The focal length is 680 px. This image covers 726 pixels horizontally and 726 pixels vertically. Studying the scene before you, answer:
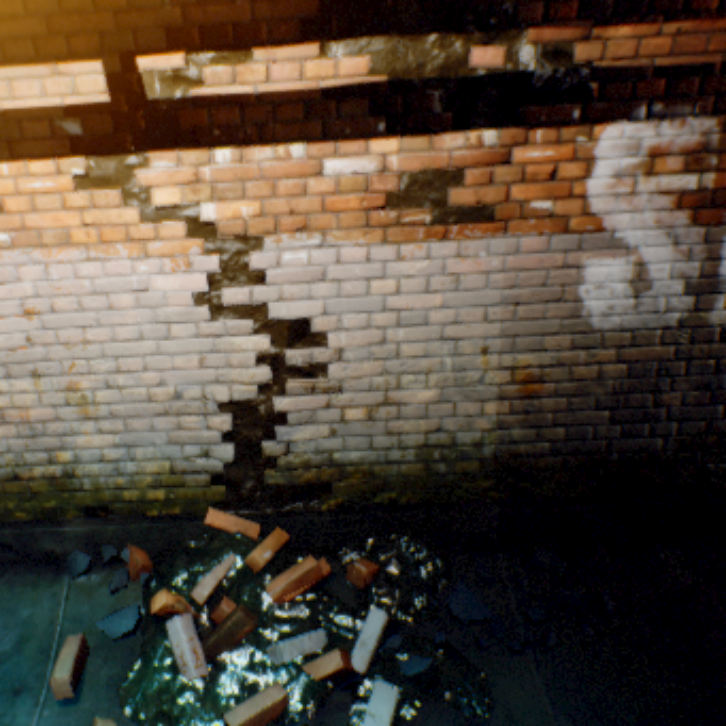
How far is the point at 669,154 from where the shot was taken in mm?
3598

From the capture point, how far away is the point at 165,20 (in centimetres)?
291

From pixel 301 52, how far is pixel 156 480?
2.48 meters

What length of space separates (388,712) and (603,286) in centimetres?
239

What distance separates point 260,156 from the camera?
3.31 metres

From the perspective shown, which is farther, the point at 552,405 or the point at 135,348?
the point at 552,405

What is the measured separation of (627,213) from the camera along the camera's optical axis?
3698 mm

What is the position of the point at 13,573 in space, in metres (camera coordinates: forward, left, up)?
(3.82, 2.05, -1.23)

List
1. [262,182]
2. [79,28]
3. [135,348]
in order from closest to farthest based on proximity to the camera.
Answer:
1. [79,28]
2. [262,182]
3. [135,348]

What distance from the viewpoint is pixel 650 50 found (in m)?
3.34

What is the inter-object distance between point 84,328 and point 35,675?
6.04ft

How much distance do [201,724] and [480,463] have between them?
2031 millimetres

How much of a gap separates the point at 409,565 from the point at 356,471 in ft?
1.90

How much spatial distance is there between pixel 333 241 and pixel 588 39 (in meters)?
1.50

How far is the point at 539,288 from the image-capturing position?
149 inches

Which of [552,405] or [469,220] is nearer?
[469,220]

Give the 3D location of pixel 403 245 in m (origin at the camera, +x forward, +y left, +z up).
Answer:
(3.60, -0.19, 0.62)

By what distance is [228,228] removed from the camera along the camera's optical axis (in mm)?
3396

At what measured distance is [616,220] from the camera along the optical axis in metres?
3.70

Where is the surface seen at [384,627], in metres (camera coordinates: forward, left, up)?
(3.69, -0.08, -1.36)

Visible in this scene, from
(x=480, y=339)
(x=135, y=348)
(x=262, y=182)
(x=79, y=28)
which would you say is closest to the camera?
(x=79, y=28)

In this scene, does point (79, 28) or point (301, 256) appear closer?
point (79, 28)

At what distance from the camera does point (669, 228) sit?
3.76m
